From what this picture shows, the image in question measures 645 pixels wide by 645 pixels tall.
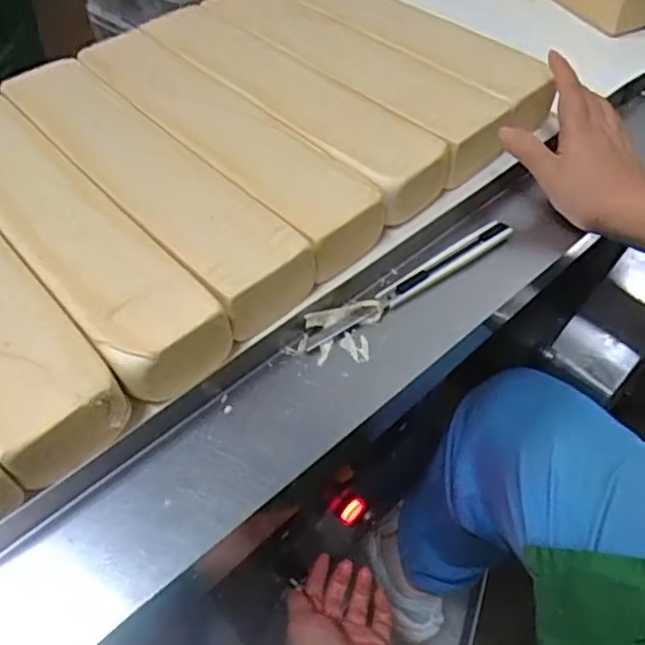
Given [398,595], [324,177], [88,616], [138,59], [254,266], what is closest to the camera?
[88,616]

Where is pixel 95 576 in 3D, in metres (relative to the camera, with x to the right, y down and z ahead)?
(-0.127, 0.142, 0.346)

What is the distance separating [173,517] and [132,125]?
1.090 ft

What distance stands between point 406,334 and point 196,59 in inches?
13.87

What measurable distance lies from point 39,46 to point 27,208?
0.957 m

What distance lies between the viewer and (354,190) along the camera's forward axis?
0.468m

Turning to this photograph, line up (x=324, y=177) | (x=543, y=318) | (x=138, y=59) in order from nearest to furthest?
(x=324, y=177)
(x=138, y=59)
(x=543, y=318)

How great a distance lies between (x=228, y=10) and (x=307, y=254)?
37.6 centimetres

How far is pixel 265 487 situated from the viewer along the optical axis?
37.0 centimetres

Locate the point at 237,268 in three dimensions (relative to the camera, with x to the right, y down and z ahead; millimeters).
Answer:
(-58, -37, 418)

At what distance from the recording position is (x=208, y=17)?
0.648 metres

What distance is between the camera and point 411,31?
0.597 metres

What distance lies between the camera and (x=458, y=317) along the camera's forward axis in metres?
0.443

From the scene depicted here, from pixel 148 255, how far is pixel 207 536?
0.191m

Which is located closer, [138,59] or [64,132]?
[64,132]

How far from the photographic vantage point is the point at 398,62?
0.572 m

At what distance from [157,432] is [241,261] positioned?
126 millimetres

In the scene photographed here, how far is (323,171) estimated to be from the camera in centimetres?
48.1

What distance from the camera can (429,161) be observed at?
0.485 metres

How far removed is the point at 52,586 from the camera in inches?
13.51

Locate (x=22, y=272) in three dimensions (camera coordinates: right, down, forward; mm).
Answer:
(-205, -34, 422)

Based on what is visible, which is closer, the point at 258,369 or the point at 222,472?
the point at 222,472

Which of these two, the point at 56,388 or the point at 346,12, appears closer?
the point at 56,388
